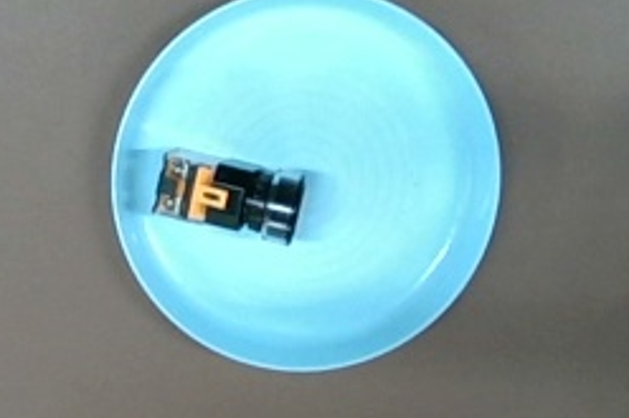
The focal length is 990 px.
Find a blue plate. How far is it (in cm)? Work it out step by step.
Pixel: (320, 79)
Opposite edges: (112, 179), (498, 179)
Size in pixels = 498 − 112 = 386 px
True size ≈ 18.5 cm
Distance from the camera = focal length × true size / size in pixels = 990 × 18.5 / 386 = 47.4 cm
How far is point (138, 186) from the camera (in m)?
0.479
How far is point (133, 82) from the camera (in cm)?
47.7
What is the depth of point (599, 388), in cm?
51.9
